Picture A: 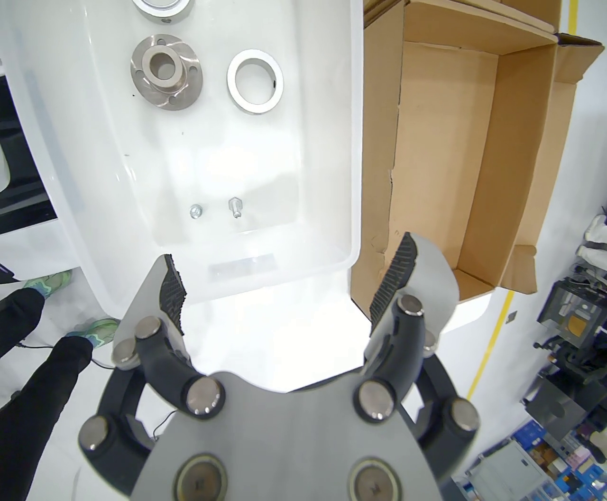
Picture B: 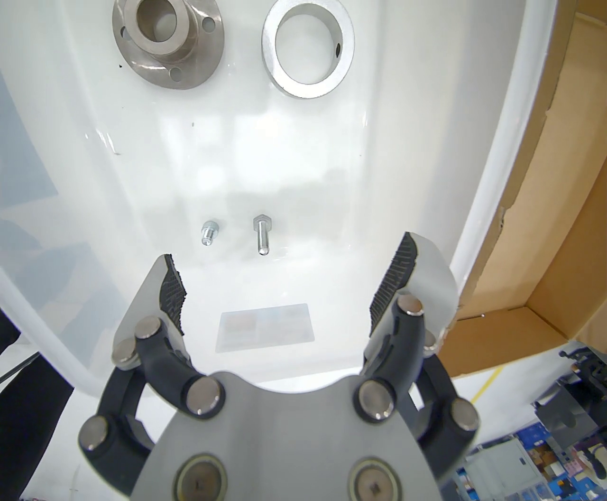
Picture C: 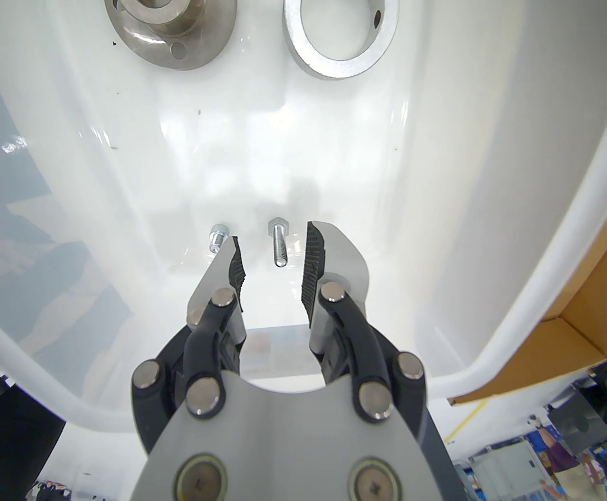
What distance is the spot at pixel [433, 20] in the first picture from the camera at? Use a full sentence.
The spot at pixel [433, 20] in the first picture appears at a camera distance of 0.18 meters.
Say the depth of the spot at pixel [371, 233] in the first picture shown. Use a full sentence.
The spot at pixel [371, 233] in the first picture shown sits 0.26 meters from the camera.
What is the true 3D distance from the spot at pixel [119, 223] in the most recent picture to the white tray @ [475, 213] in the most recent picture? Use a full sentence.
Taking depth into account, the spot at pixel [119, 223] in the most recent picture and the white tray @ [475, 213] in the most recent picture are 0.25 meters apart.
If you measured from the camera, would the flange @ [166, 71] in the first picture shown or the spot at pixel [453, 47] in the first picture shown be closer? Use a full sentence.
Measured from the camera, the closer of the flange @ [166, 71] in the first picture shown and the spot at pixel [453, 47] in the first picture shown is the flange @ [166, 71] in the first picture shown.
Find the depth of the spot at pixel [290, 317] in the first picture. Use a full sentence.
Looking through the camera, the spot at pixel [290, 317] in the first picture is about 0.33 meters away.
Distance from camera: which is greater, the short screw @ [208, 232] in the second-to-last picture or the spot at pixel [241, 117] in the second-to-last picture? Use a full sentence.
Of the short screw @ [208, 232] in the second-to-last picture and the spot at pixel [241, 117] in the second-to-last picture, the one with the larger depth is the short screw @ [208, 232] in the second-to-last picture.
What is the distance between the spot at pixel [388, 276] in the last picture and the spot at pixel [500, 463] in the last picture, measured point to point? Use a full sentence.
The spot at pixel [388, 276] in the last picture and the spot at pixel [500, 463] in the last picture are 6.09 meters apart.
